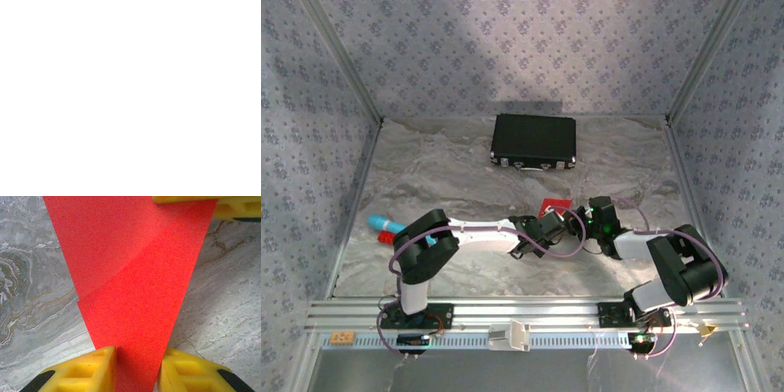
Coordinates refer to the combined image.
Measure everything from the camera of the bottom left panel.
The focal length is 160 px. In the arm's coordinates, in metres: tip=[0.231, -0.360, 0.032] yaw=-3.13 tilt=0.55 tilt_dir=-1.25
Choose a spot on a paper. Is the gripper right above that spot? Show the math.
Paper: pixel (134, 277)
Going straight down, the gripper lands at: (134, 354)
Gap right in the picture ≈ 0.002 m
Gap up in the picture ≈ 0.044 m
Picture right, in the arm's axes = (cos(yaw), sin(yaw)) = (cos(-3.13), sin(-3.13)) = (-1.000, -0.012)
Picture up, in the arm's axes = (-sin(yaw), cos(yaw)) = (0.012, -1.000)
Move = gap right × picture right + gap up × picture up = 0.002 × (-1.000, -0.012) + 0.044 × (0.012, -1.000) = (-0.001, -0.044) m
Target = tip + move = (0.231, -0.360) + (-0.001, -0.044) = (0.230, -0.404) m
Distance to move = √((-0.001)² + (-0.044)²) = 0.044 m
Lined up (within 0.02 m)? 0.044 ≥ 0.02, so no
